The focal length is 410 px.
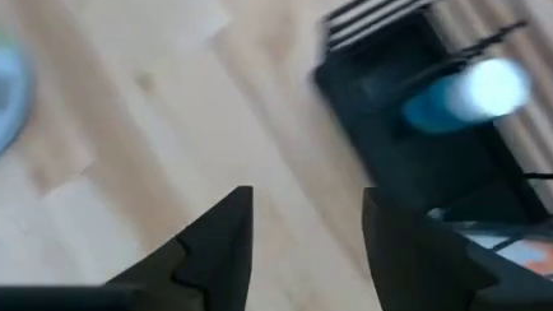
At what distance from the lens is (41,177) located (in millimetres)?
282

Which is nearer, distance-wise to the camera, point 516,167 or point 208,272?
point 208,272

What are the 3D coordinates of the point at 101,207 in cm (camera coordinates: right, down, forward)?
(-11.8, 3.4, 27.8)

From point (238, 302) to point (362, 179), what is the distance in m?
0.190

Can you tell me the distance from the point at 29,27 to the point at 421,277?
0.313 meters

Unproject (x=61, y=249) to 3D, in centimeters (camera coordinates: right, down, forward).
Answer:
(-14.5, 6.3, 27.9)

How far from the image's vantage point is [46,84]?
0.930ft

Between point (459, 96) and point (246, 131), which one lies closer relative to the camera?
point (459, 96)

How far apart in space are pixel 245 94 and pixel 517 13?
182 mm

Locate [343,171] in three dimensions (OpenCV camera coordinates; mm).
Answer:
(42, 10, 265)

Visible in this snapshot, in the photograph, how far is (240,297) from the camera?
8.7 cm

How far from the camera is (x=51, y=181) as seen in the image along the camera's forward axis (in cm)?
28.1

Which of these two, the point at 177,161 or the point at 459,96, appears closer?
the point at 459,96

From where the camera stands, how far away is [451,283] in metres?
0.064

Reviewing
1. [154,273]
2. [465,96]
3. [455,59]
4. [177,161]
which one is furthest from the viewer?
[177,161]

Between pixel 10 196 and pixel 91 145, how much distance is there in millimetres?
67

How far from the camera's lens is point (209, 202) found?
0.892 feet

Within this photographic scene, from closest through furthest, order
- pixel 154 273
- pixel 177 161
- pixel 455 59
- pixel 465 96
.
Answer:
1. pixel 154 273
2. pixel 465 96
3. pixel 455 59
4. pixel 177 161

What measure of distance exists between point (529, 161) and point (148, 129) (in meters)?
0.244

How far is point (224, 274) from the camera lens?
2.82 inches

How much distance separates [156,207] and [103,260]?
5.0 cm

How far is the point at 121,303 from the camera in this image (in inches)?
1.40

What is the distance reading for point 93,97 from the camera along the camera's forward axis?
280 mm
